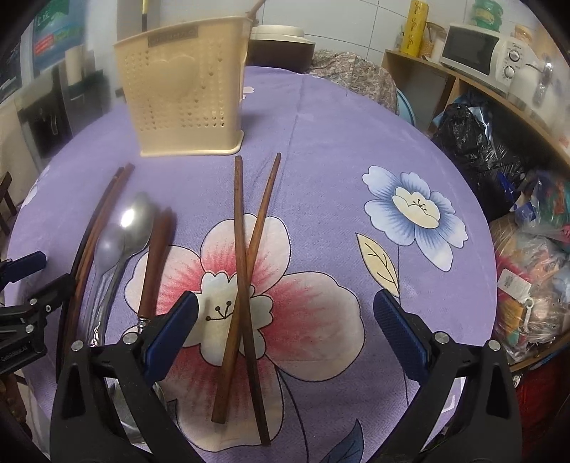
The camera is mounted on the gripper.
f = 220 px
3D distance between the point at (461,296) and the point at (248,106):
40 cm
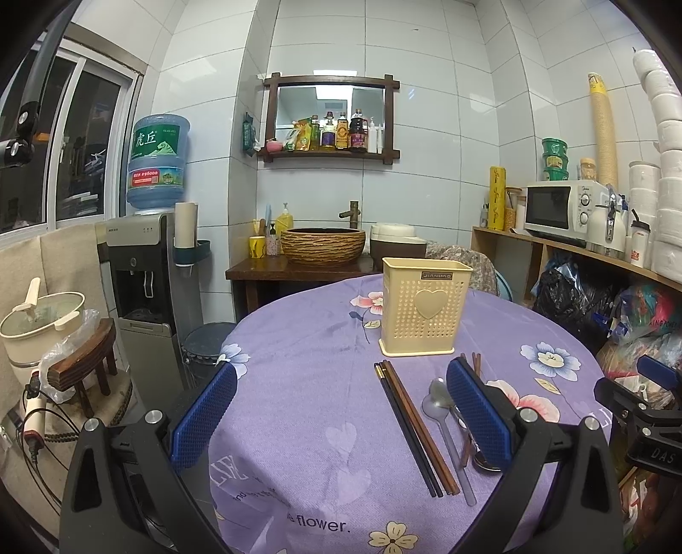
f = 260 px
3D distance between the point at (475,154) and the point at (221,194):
145 cm
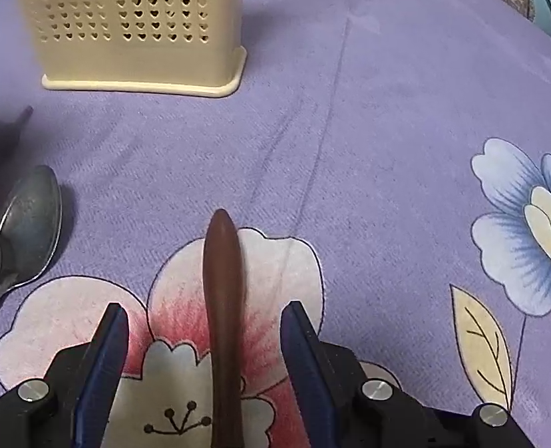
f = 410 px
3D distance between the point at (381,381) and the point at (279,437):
6 cm
